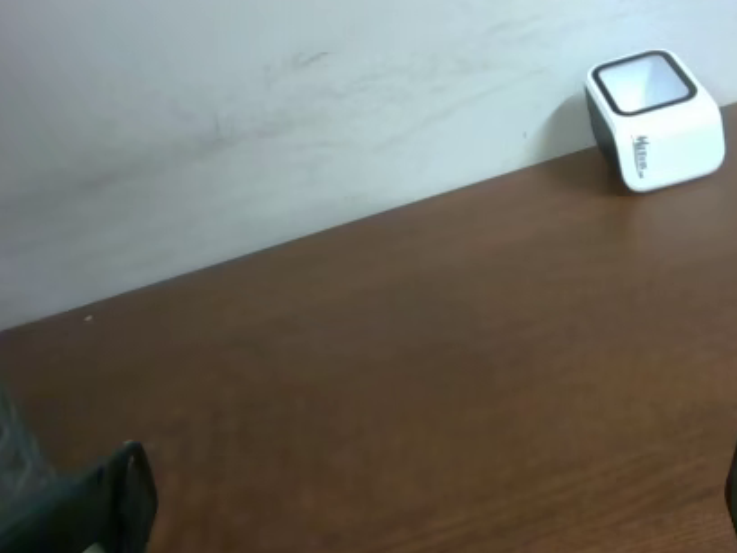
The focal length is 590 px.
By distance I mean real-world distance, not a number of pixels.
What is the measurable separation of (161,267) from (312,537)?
44.7cm

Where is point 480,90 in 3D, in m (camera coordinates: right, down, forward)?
(0.114, -0.190, 0.583)

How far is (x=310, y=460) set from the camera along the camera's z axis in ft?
1.194

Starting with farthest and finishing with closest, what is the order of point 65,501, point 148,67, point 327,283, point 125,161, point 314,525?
point 125,161
point 148,67
point 327,283
point 314,525
point 65,501

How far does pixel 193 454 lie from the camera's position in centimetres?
40.8

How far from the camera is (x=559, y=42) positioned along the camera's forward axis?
55.7 centimetres

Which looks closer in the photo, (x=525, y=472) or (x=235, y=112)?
(x=525, y=472)

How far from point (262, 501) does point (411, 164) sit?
1.261 ft

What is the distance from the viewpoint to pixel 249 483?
36.5 centimetres

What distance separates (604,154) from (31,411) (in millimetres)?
571

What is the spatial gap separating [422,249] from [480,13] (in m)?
0.236

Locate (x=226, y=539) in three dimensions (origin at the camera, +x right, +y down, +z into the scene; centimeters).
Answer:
(-7.7, 14.4, 33.6)

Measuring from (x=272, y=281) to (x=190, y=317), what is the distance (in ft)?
0.273

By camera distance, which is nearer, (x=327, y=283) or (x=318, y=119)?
(x=327, y=283)

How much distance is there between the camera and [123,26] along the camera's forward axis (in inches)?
22.35

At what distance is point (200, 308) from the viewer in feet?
1.947

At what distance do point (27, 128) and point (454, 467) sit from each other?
0.543m

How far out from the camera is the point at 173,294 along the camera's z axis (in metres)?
0.639

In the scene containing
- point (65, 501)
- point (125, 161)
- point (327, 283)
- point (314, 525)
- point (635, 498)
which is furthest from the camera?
point (125, 161)

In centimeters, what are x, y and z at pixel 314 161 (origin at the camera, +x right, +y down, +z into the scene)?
(-5.5, -12.1, 62.4)

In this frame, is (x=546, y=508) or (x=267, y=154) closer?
(x=546, y=508)

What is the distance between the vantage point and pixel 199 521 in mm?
355

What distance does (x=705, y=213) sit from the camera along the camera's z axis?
1.409 feet
